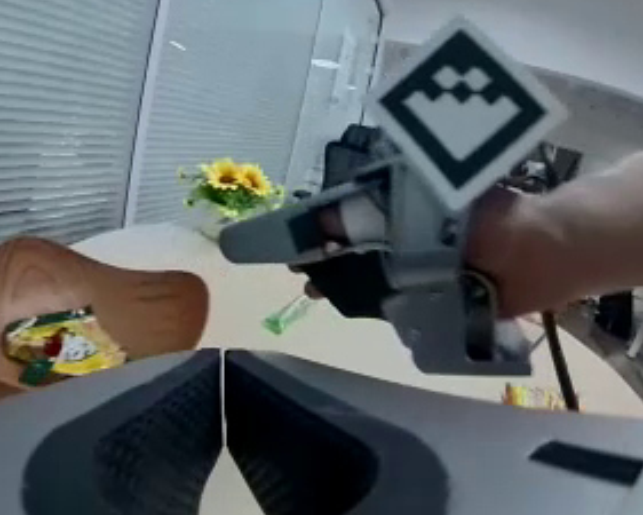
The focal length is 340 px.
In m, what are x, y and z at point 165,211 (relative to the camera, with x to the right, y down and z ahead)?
(-0.436, -0.121, 0.904)

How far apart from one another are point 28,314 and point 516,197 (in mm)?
415

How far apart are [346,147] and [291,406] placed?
2.225m

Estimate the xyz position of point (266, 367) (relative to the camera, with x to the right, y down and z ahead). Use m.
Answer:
(-0.015, 0.032, 0.101)

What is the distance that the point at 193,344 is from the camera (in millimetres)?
293

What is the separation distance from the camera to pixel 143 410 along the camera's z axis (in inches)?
2.79

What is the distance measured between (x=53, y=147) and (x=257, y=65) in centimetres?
83.0

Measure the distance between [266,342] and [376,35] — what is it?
3.483 m

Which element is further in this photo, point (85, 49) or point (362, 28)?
point (362, 28)

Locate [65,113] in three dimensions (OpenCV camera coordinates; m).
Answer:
(-0.485, -0.268, 0.501)

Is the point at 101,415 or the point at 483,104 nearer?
the point at 101,415

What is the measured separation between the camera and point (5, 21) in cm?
31.3

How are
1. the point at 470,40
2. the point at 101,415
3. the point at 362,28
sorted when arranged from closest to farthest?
1. the point at 101,415
2. the point at 470,40
3. the point at 362,28

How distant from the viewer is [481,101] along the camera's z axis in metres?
0.135

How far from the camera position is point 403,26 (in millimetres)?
3041

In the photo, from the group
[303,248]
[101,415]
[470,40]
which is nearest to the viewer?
[101,415]

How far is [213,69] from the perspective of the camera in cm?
87.3

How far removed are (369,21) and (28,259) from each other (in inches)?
121.78

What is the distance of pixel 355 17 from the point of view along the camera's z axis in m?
2.096

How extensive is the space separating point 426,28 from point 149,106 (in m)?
3.311

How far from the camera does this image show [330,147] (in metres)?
2.193

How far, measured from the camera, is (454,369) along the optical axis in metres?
0.179

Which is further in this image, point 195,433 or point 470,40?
point 470,40
